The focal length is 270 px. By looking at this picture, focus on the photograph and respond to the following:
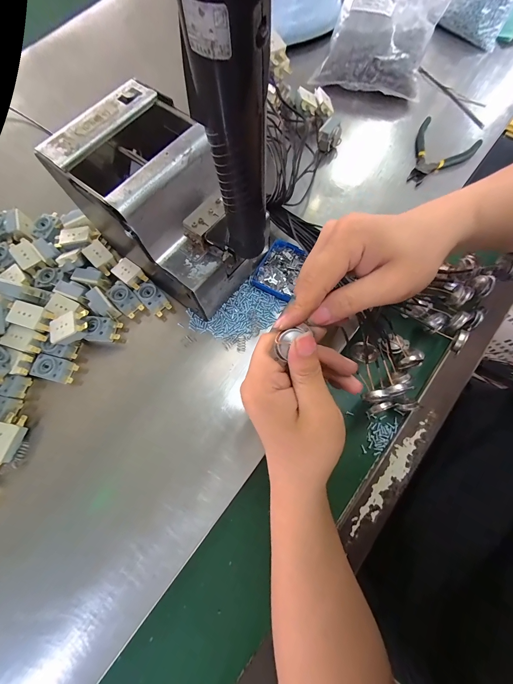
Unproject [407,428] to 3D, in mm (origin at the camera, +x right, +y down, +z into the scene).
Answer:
(174, 100, 312)

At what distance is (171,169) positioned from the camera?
9.14 inches

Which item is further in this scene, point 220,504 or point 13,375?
point 13,375

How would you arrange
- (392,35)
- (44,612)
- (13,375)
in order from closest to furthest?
(44,612) → (13,375) → (392,35)

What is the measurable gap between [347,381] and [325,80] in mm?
537

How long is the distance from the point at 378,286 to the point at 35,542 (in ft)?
1.388

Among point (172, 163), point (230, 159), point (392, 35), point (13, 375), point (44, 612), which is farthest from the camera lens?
point (392, 35)

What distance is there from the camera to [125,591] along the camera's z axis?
258mm

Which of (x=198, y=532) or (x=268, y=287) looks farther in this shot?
(x=268, y=287)

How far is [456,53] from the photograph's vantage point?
527 millimetres

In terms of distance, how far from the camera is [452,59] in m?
0.543

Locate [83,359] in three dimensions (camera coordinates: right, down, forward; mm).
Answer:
(-220, 22, 345)

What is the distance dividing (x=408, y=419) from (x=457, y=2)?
734 millimetres

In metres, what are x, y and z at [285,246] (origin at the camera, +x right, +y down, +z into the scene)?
(0.038, -0.125, 0.355)

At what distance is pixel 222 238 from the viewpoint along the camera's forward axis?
28.2 cm

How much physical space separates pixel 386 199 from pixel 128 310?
396mm

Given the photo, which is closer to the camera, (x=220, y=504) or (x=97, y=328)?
(x=220, y=504)

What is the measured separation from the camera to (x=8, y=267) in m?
0.357

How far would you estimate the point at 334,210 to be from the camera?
400 millimetres

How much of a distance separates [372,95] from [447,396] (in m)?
0.495

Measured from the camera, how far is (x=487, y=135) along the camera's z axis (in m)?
0.433

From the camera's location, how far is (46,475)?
30.4cm

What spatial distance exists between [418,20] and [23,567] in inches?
35.90
